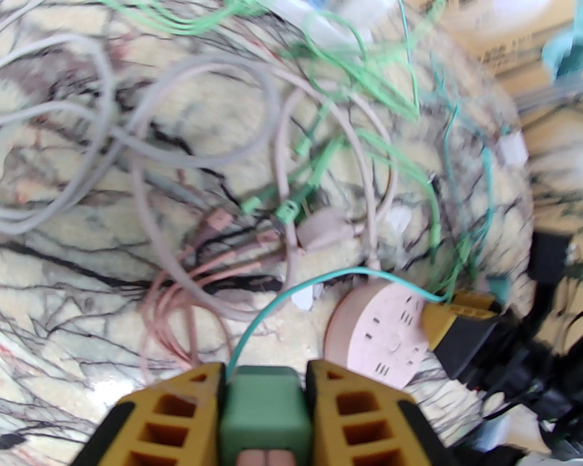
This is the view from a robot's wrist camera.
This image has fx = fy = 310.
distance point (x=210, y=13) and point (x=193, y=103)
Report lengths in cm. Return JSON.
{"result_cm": 9.2}
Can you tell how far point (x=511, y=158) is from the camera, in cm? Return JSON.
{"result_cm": 37.9}
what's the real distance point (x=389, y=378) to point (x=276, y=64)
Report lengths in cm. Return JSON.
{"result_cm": 27.0}
